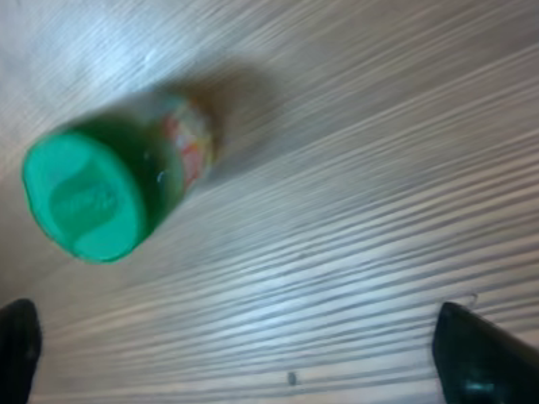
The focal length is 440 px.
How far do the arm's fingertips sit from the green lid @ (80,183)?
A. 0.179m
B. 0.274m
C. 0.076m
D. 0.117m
D
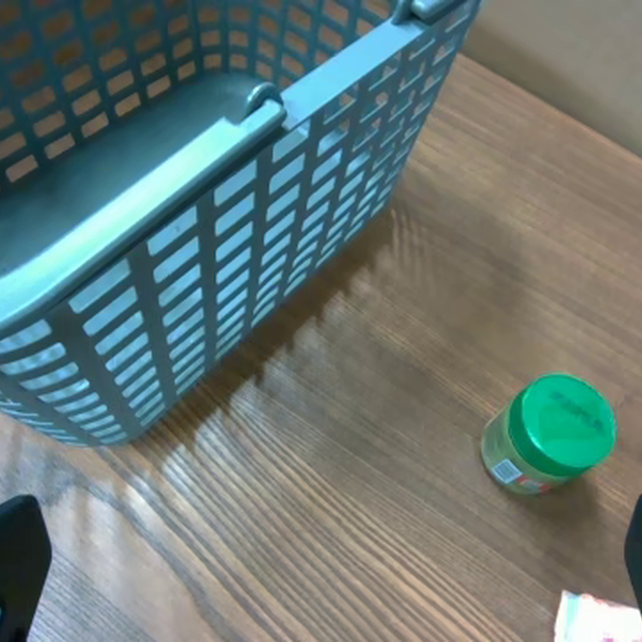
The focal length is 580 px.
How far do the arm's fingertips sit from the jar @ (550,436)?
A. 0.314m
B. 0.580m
A
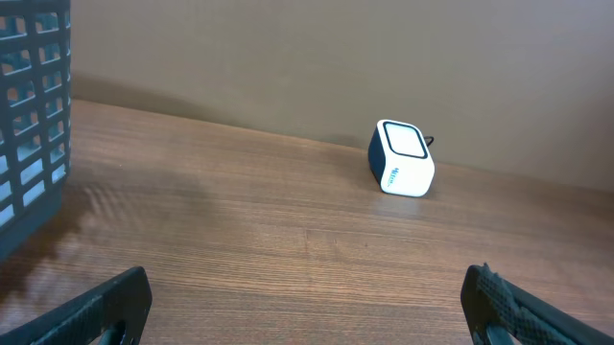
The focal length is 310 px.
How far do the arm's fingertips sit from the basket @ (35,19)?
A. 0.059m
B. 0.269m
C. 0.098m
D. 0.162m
B
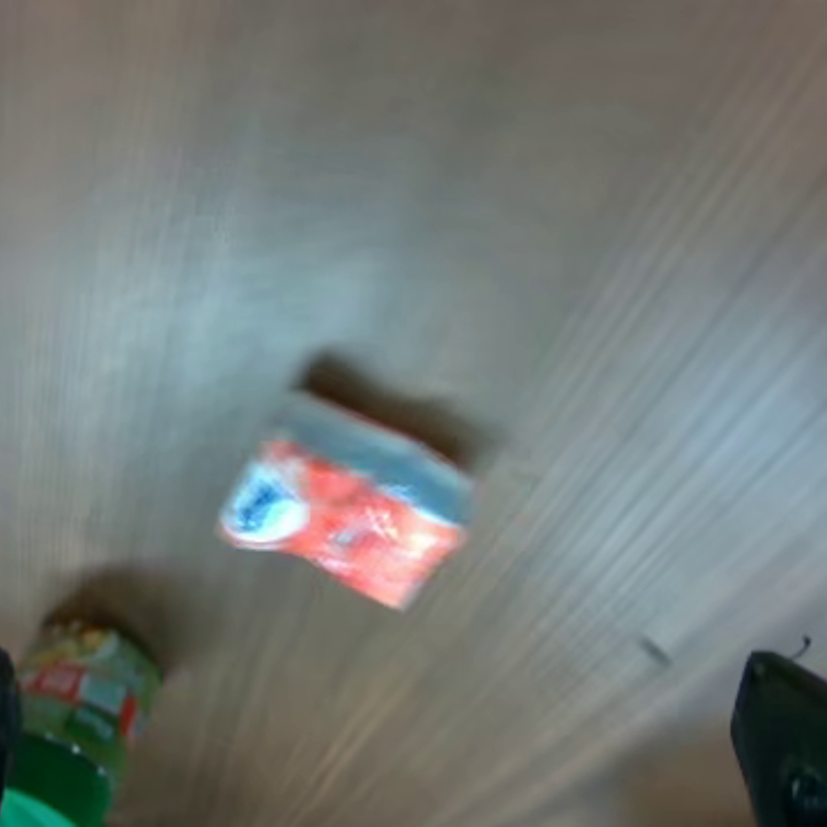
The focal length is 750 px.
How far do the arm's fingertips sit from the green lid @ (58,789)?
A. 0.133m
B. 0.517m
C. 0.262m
C
